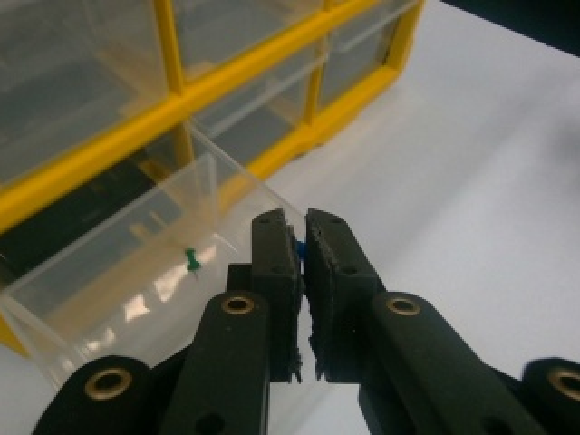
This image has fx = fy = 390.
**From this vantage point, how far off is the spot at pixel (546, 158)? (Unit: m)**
0.368 meters

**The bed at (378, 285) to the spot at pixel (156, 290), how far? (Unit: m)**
No bed in this image

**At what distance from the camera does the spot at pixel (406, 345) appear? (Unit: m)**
0.063 meters

